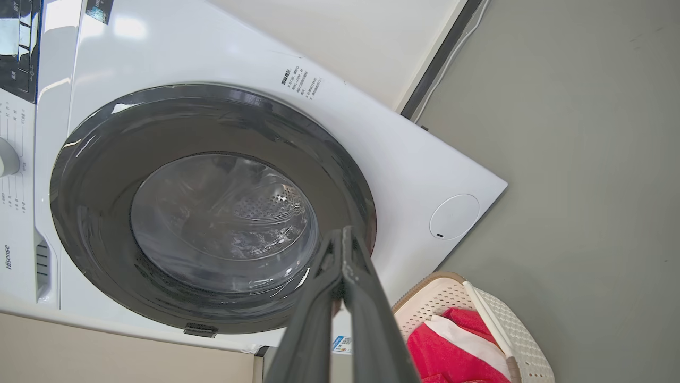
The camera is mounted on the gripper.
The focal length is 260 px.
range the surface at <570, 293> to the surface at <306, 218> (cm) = 41
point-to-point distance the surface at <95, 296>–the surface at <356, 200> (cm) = 51
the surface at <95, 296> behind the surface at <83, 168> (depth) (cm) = 14
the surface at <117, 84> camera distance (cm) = 29
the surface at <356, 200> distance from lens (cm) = 38
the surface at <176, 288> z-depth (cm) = 48
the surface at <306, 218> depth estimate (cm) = 45
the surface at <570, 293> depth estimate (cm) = 36
